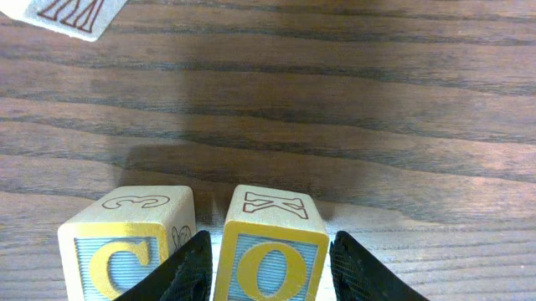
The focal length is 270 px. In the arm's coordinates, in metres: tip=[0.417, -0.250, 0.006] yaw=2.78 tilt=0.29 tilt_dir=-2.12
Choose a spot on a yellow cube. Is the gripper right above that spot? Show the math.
Yellow cube: at (276, 238)
Where the gripper would land: (267, 247)
Error right in the image ≈ 0.001 m
Error up in the image ≈ 0.013 m
Image right, in the arm's axes = (cos(yaw), sin(yaw)) = (cos(2.78), sin(2.78)) = (-0.935, 0.354)
Image up, in the arm's axes = (-sin(yaw), cos(yaw)) = (-0.354, -0.935)
Move = error right · image right + error up · image up = 0.001 · (-0.935, 0.354) + 0.013 · (-0.354, -0.935) = (-0.006, -0.012) m
Target = tip + move = (0.417, -0.250) + (-0.006, -0.012) = (0.411, -0.262) m
Length of the move = √((-0.006)² + (-0.012)²) = 0.013 m
Lined up (within 0.02 m)? 0.013 < 0.02, so yes
